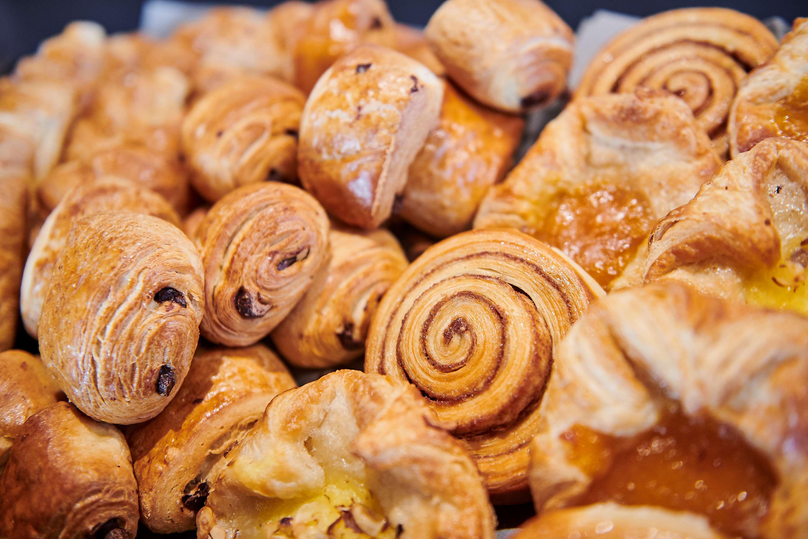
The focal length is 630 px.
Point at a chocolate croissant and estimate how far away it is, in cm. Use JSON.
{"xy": [123, 314], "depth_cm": 20.6}
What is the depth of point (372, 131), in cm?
25.5
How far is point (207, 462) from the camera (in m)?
0.233
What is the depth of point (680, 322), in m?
0.162
